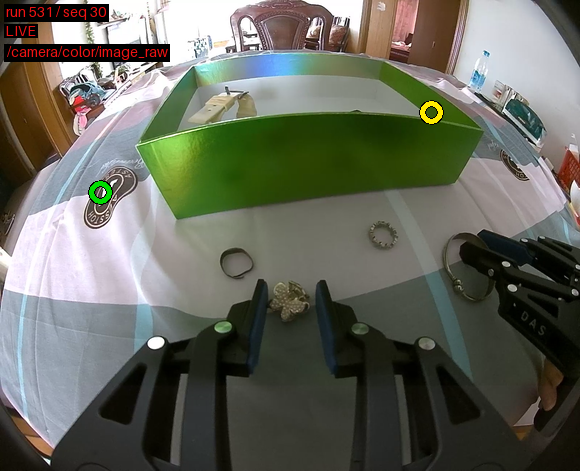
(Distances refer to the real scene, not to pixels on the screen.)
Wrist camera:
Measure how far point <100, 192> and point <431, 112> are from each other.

about 386 mm

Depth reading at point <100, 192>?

about 178 mm

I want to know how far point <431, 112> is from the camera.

about 195 mm

